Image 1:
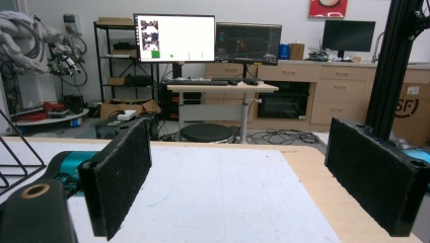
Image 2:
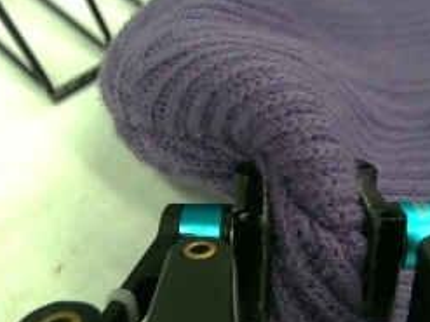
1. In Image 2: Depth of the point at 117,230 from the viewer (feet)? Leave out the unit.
0.4
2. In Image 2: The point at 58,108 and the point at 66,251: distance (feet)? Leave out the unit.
0.2
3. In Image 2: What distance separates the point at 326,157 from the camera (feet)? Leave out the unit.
0.3
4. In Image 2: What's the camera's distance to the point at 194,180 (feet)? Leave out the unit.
0.4
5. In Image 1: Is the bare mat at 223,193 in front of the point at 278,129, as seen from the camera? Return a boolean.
True
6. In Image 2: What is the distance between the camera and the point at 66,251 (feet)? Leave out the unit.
0.4
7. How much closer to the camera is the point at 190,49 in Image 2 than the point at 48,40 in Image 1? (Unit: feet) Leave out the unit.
8.6
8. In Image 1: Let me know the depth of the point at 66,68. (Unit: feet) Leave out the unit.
8.8
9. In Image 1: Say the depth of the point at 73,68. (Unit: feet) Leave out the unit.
9.0
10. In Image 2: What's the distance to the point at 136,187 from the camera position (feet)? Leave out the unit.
0.5
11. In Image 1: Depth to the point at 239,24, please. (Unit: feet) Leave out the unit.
6.1
